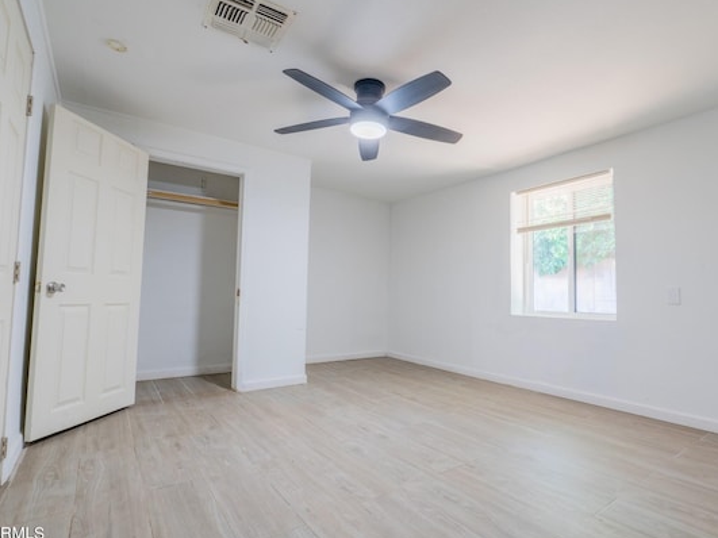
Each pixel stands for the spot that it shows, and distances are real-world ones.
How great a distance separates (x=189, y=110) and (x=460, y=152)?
2.47 metres

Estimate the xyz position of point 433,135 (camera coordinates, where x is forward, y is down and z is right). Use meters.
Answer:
(2.66, -0.95, 0.54)

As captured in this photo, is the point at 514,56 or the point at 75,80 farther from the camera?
the point at 75,80

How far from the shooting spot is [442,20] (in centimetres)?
197

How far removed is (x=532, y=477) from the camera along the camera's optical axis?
6.46 ft

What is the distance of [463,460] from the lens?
86.0 inches

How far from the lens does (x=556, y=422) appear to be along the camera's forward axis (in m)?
2.83

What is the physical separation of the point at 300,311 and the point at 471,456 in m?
2.36

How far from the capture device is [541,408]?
3.18m

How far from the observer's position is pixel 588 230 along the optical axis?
356 cm

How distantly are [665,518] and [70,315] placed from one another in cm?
355

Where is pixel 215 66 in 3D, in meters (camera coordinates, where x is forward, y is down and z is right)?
(2.51, -1.32, -0.92)

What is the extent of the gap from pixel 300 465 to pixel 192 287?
304cm

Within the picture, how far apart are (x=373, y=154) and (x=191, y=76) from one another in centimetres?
140

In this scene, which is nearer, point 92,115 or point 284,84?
point 284,84

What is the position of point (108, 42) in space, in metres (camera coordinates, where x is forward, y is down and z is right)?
(2.32, -1.35, -1.48)

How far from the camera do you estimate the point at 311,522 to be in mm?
1605

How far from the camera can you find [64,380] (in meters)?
2.57

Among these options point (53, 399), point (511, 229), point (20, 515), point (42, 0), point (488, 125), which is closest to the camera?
point (20, 515)

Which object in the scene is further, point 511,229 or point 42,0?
point 511,229

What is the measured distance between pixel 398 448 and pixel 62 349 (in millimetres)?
2284

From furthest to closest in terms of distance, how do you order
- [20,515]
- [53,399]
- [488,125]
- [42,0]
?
[488,125] → [53,399] → [42,0] → [20,515]

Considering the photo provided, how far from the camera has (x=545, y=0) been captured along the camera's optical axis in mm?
1797
